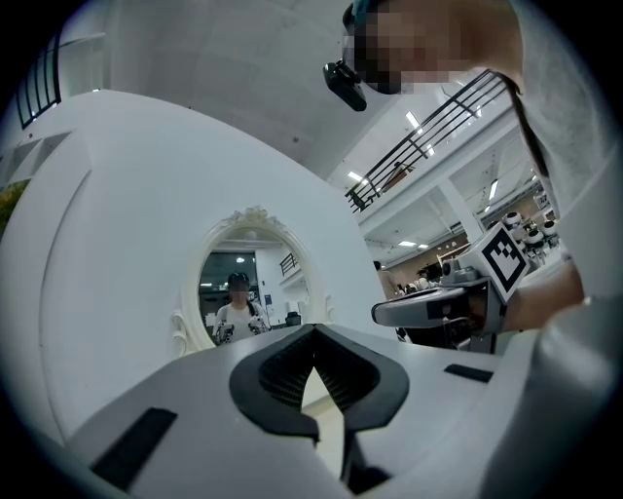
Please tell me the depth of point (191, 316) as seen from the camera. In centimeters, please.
It's roughly 35.2cm from the lens.
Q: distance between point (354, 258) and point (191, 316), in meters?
0.859m
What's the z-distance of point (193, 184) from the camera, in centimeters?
It's 51.4cm away.
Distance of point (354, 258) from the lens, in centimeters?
Estimated at 90.6cm.
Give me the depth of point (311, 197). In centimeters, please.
It's about 91.1cm away.
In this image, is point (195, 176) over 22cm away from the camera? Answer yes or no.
Yes
